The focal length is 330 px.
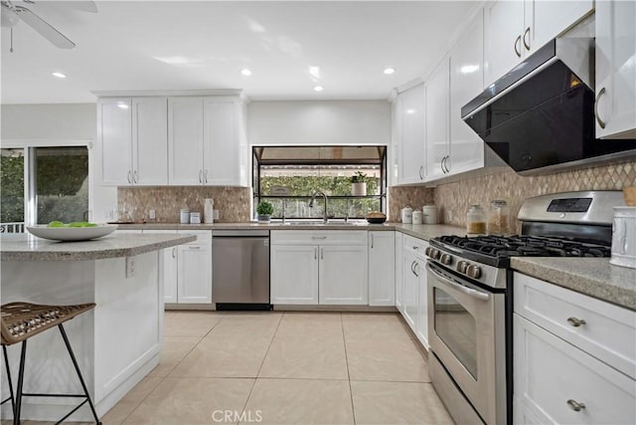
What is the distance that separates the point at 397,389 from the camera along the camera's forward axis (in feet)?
6.66

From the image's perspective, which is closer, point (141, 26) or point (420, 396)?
point (420, 396)

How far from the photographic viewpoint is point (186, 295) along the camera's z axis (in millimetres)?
3613

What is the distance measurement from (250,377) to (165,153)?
280 cm

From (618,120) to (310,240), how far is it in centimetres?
275

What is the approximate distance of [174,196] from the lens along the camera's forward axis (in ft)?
13.9

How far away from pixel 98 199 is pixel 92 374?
3270mm

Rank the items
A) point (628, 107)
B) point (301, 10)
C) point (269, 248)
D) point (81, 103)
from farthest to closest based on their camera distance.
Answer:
point (81, 103)
point (269, 248)
point (301, 10)
point (628, 107)

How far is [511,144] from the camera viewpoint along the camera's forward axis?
1945 mm

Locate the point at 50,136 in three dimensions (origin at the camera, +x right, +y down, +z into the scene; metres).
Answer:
(-3.44, -0.97, 4.27)

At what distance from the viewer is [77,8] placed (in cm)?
198

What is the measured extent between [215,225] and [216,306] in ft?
2.90

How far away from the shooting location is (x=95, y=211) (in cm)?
430

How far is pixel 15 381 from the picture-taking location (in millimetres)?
1752

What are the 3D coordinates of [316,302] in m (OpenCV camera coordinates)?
(-0.02, 0.96, 3.56)

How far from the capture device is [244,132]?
4.09 m

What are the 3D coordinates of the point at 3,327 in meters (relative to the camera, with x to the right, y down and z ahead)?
(-1.16, 0.43, 1.23)

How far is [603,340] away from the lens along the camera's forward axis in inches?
33.2

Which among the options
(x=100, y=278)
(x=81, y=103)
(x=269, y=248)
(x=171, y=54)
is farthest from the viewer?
(x=81, y=103)

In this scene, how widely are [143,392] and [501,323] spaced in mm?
2007

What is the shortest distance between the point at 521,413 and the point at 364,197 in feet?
10.8

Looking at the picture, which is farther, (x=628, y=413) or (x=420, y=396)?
(x=420, y=396)
